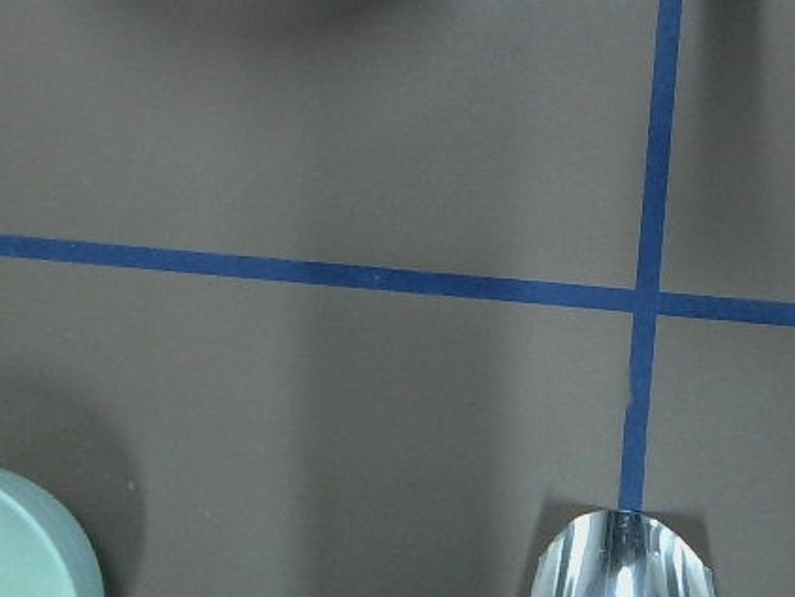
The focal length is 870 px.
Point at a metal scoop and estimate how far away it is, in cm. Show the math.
Pixel: (618, 584)
Edges: (535, 580), (711, 580)
Span in pixels = 711 − 535 = 176 px
Actual span ≈ 7.2 cm
Distance from the camera = focal length × actual span ÷ span in pixels = 870 × 7.2 ÷ 176 = 35.6 cm
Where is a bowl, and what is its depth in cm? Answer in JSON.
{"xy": [4, 577], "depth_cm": 38.5}
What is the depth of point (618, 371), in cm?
37.7
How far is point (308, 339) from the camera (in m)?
0.387
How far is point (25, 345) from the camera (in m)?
0.396
